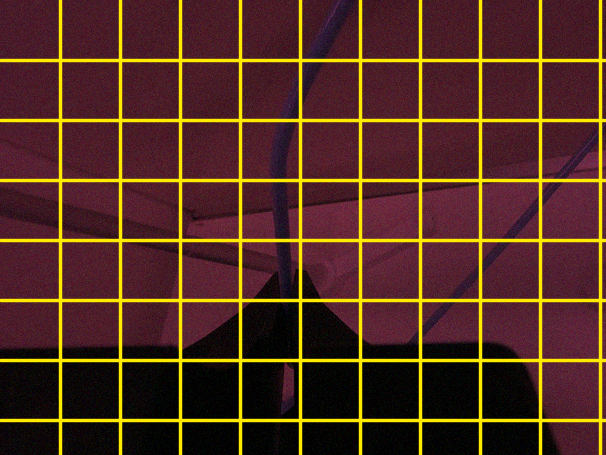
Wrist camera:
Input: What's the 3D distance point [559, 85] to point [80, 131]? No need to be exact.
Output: 65cm
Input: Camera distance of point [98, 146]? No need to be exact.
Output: 66cm
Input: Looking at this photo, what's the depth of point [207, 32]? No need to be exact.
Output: 34cm
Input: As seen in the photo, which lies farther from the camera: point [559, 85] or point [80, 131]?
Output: point [80, 131]
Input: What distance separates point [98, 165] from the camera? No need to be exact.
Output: 76cm
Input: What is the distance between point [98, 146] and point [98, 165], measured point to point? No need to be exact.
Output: 12cm
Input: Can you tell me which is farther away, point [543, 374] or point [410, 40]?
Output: point [543, 374]
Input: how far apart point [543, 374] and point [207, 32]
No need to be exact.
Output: 46cm
